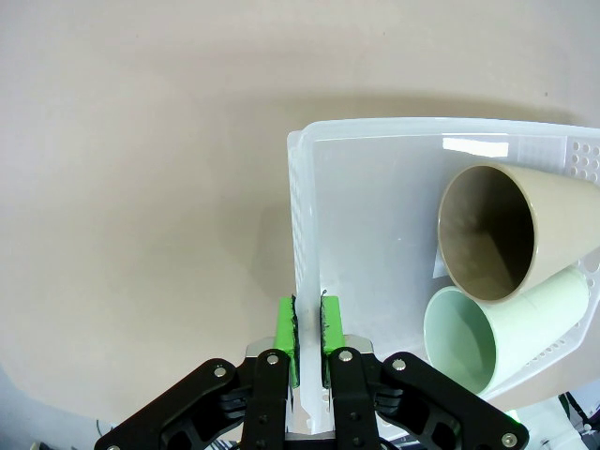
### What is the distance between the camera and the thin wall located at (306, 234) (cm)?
approx. 15.9 cm

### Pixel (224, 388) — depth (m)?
approx. 0.096 m

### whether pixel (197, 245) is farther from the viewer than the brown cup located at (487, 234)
yes

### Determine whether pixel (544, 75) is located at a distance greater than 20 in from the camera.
no

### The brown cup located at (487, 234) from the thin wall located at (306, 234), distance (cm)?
approx. 15.7 cm

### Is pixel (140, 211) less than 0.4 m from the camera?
yes

